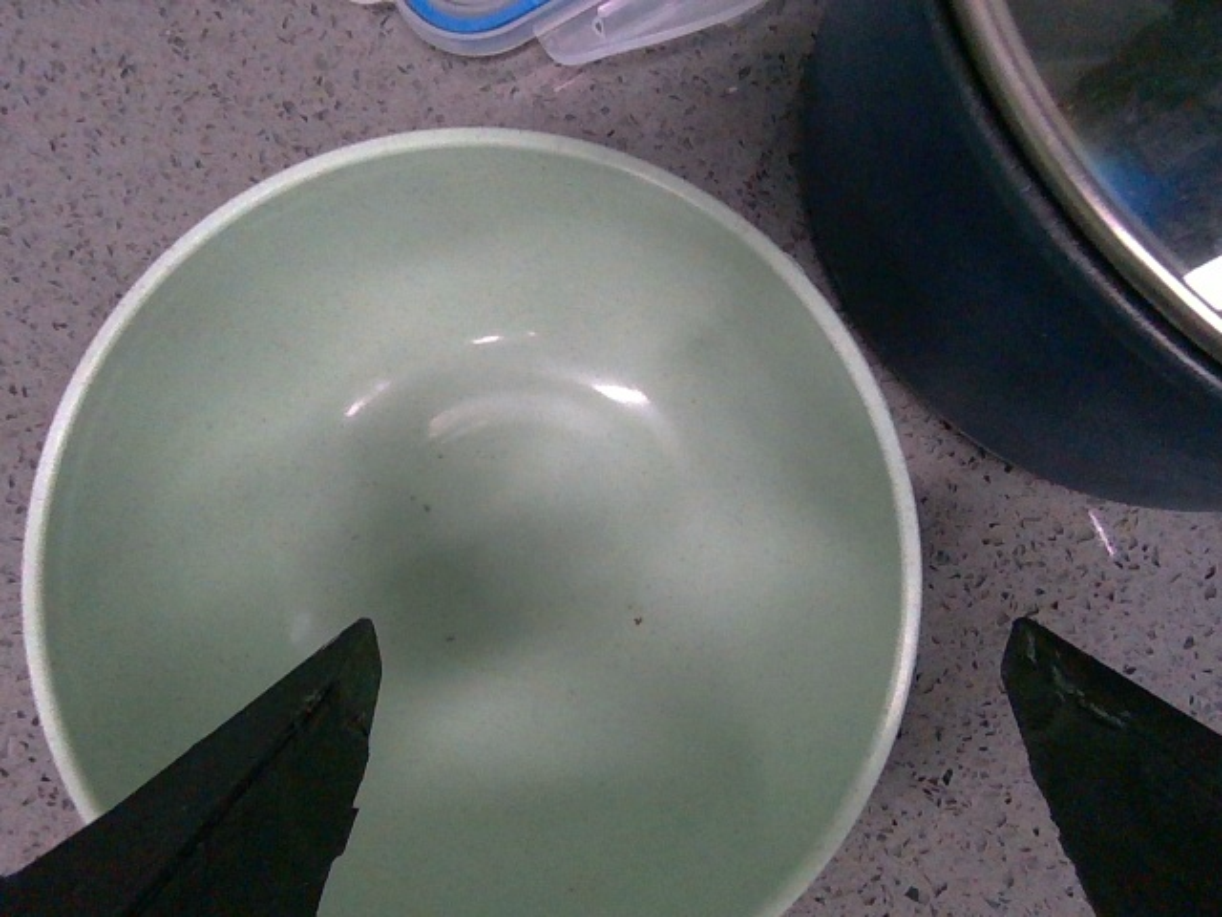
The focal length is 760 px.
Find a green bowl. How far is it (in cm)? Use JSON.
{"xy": [485, 392], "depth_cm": 16.7}
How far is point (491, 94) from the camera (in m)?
0.180
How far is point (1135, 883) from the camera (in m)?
0.079
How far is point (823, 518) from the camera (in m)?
0.128
